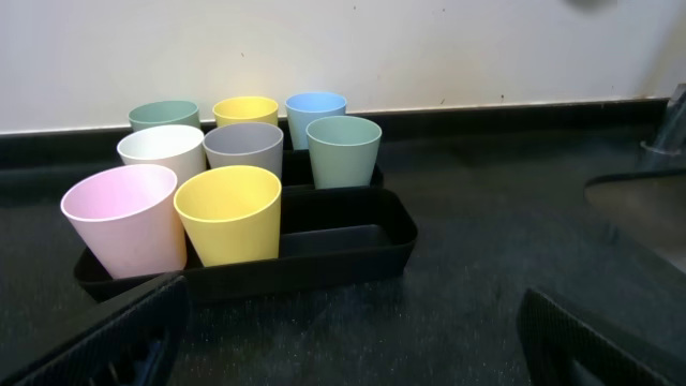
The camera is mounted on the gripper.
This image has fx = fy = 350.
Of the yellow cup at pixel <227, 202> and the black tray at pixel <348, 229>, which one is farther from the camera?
The black tray is the more distant one.
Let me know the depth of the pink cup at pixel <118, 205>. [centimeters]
I'd estimate 27.4cm.
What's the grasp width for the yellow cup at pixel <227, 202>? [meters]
0.067m or so.
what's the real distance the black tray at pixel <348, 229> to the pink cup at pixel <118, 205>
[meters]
That's roughly 0.204m.
